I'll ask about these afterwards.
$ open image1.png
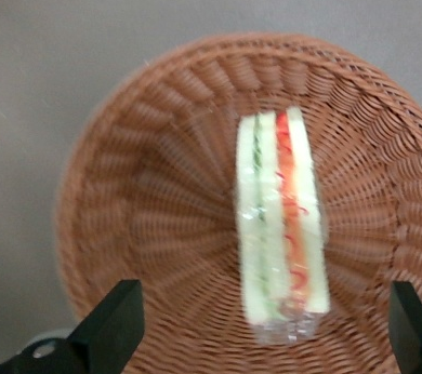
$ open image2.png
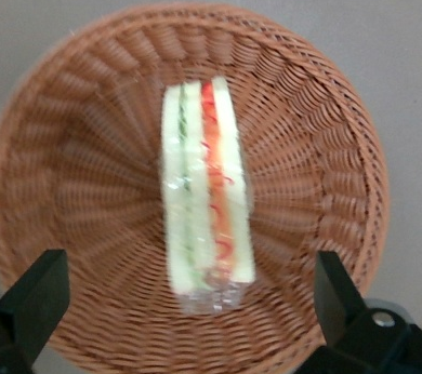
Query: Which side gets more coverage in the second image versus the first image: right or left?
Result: right
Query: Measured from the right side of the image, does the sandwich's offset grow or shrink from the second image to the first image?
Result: shrink
